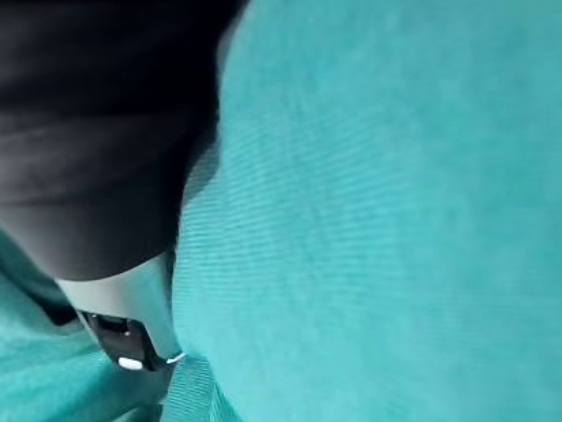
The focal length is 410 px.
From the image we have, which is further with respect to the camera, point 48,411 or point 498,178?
point 48,411

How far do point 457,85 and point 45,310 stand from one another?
88 mm

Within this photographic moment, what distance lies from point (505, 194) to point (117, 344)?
0.239 feet

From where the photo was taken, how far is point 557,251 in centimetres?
4.3

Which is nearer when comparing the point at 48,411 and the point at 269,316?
the point at 269,316

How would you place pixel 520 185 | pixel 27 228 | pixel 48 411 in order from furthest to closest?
pixel 48 411, pixel 27 228, pixel 520 185

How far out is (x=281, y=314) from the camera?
0.215 ft

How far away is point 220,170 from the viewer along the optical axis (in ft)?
0.211

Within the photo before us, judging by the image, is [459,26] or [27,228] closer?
[459,26]

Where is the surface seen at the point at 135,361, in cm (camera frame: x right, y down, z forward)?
(-3.1, 3.2, 8.5)

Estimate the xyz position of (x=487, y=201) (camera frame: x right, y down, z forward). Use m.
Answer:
(0.021, -0.001, 0.046)

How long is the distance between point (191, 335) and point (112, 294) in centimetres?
1.7

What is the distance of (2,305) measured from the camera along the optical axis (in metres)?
0.079

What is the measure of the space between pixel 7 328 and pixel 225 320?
0.163ft

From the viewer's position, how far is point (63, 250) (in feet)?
0.222

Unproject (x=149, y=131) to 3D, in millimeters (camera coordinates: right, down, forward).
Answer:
(-20, -12, 61)

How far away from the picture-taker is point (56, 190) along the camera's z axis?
0.060 meters

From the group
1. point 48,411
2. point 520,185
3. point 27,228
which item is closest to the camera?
point 520,185

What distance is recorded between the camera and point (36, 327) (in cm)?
8.5

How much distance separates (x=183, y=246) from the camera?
71 millimetres

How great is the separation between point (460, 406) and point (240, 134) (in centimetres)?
4.4

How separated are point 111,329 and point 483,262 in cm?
6.6

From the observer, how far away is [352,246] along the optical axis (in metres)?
0.055
